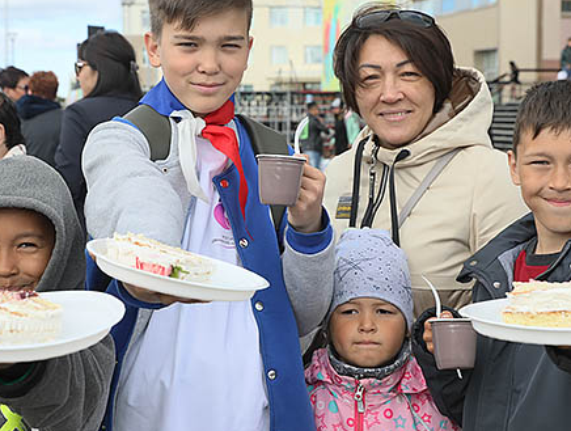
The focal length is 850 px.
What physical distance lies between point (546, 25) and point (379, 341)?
144ft

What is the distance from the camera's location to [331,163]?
325 centimetres

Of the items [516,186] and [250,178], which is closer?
[250,178]

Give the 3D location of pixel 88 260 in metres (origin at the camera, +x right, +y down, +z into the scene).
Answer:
(-0.53, 0.12, 2.27)

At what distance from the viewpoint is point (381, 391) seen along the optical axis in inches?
103

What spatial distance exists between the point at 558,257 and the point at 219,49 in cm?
109

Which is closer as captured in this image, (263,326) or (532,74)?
(263,326)

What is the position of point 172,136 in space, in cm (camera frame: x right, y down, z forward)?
(-29, -20, 215)

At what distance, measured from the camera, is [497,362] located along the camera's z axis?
7.85 feet

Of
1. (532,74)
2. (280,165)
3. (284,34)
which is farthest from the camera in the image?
(284,34)

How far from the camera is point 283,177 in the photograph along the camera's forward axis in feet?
6.81

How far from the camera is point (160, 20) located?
225cm

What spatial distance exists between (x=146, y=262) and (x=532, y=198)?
1.20 m

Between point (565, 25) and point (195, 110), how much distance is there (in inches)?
1761

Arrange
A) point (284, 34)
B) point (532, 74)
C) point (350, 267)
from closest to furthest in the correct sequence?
point (350, 267)
point (532, 74)
point (284, 34)

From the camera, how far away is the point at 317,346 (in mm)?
2851

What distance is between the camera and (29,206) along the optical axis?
223 cm

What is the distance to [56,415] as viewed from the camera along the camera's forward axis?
1966 mm

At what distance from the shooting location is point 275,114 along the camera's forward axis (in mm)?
27001

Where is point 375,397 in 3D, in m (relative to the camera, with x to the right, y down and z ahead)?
(0.27, 0.56, 2.62)

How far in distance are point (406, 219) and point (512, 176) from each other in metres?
0.41

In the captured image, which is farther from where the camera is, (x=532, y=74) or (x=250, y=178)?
(x=532, y=74)

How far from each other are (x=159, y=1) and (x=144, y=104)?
27cm
